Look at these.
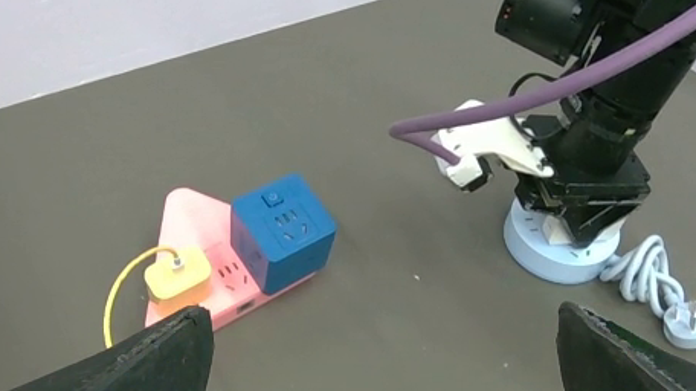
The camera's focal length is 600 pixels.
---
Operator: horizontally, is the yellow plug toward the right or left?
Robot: left
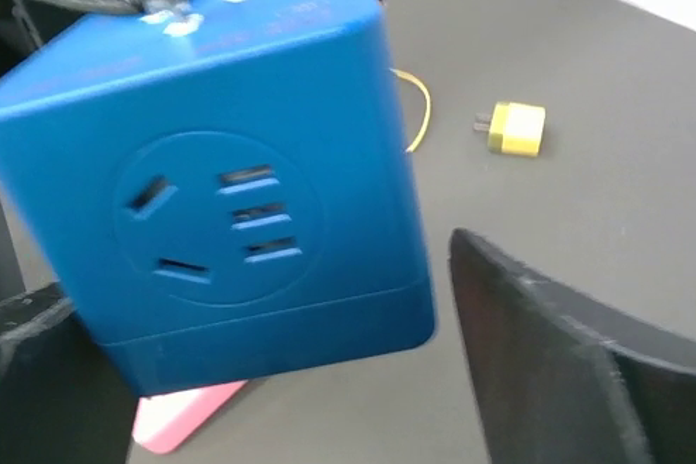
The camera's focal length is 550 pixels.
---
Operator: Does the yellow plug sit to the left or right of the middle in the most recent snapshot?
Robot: right
